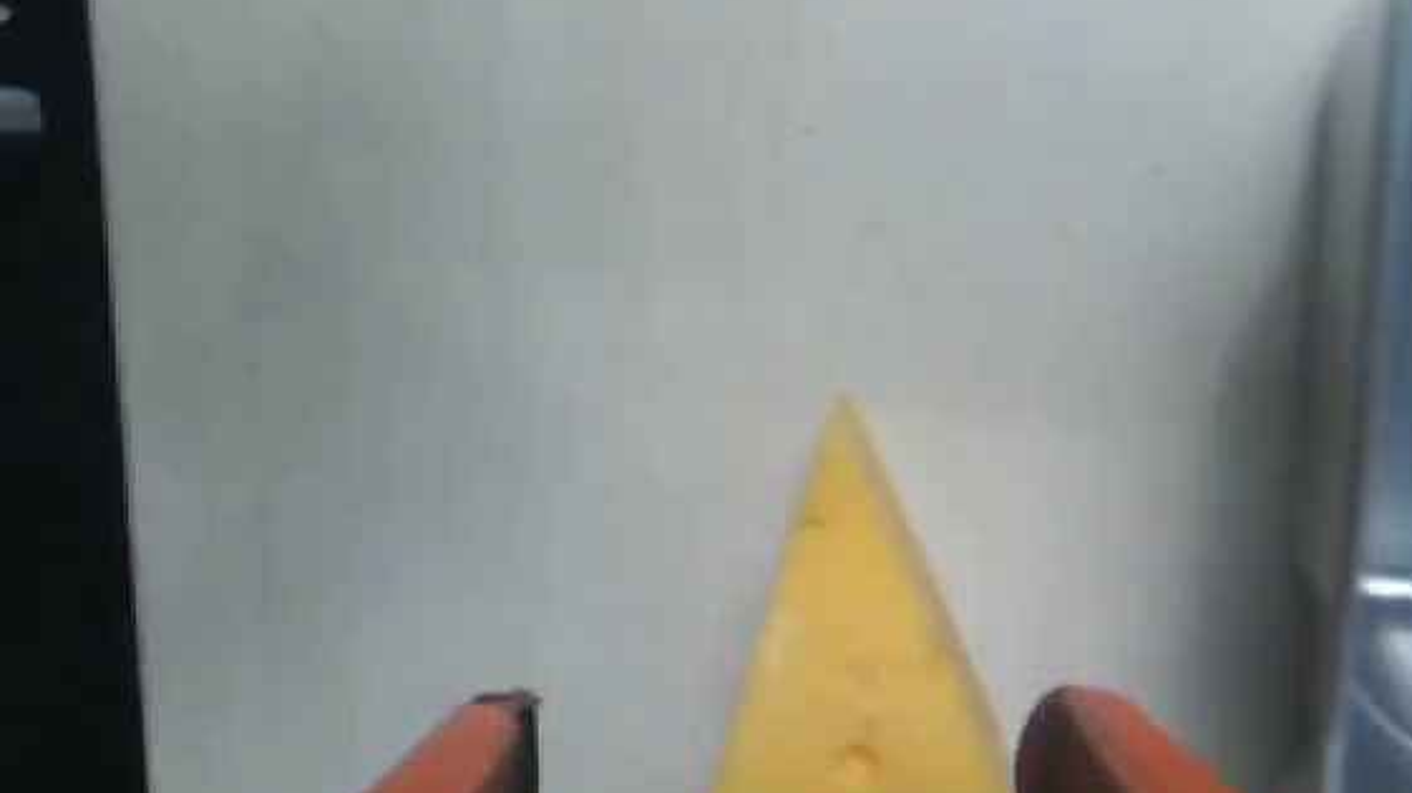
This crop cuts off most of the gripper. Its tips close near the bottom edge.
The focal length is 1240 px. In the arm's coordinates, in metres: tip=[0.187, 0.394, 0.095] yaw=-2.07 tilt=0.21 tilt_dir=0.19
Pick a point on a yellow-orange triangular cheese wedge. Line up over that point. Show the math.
Yellow-orange triangular cheese wedge: at (846, 683)
Going straight down, the gripper lands at: (856, 562)
Gap right in the picture ~ -0.001 m
Gap up in the picture ~ -0.019 m
Picture right, in the arm's axes = (cos(yaw), sin(yaw)) = (cos(-2.07), sin(-2.07)) = (-0.479, -0.878)
Picture up, in the arm's axes = (-sin(yaw), cos(yaw)) = (0.878, -0.479)
Move = gap right * picture right + gap up * picture up = -0.001 * (-0.479, -0.878) + (-0.019) * (0.878, -0.479) = (-0.016, 0.010) m
New position = tip + move = (0.187, 0.394) + (-0.016, 0.010) = (0.171, 0.404) m
Distance to move = sqrt((-0.016)**2 + 0.010**2) = 0.019 m
Lined up before moving (within 0.02 m)? 0.019 < 0.02, so yes
